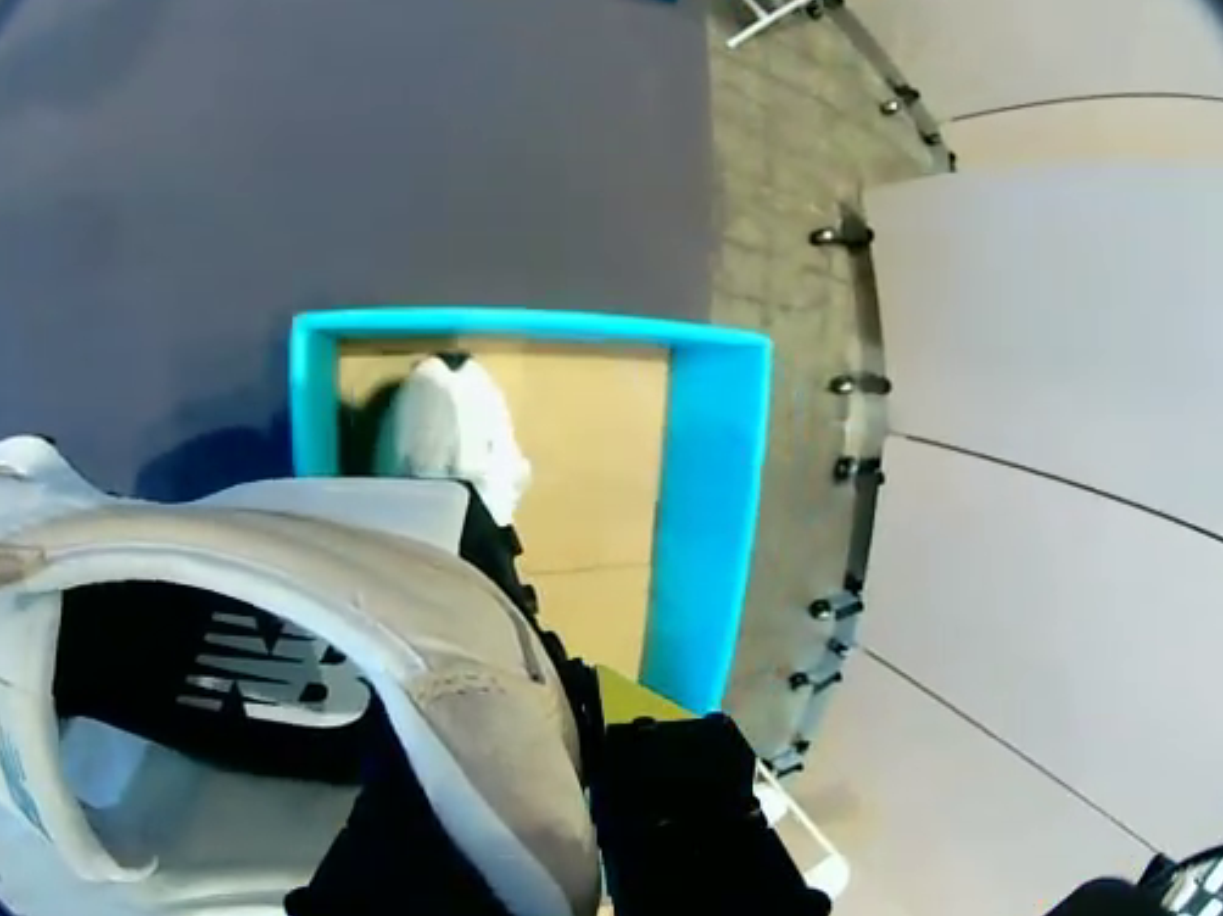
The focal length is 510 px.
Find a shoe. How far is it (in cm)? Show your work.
Position in the image: (447, 427)
Edge pixels: (393, 402), (524, 456)
Span in the image = sqrt((524 - 393)^2 + (456 - 402)^2) = 142 px
Real span: about 10.1 cm
Depth = focal length * real span / span in the image = 510 * 10.1 / 142 = 36.3 cm
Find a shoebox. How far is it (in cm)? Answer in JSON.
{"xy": [637, 415], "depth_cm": 45.4}
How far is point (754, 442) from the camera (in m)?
0.343
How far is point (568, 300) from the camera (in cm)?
41.9
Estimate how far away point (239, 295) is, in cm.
33.5
